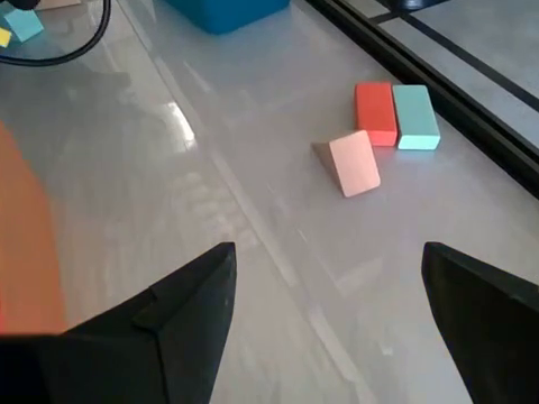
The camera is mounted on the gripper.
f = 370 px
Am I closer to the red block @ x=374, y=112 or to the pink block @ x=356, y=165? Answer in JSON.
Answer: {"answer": "pink block"}
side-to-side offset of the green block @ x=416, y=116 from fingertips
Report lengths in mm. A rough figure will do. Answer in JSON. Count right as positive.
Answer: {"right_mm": 86}
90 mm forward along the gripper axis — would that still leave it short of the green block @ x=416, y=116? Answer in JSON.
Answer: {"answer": true}
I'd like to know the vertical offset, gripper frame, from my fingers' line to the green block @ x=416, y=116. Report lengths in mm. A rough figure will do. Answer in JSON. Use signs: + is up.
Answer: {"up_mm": 19}
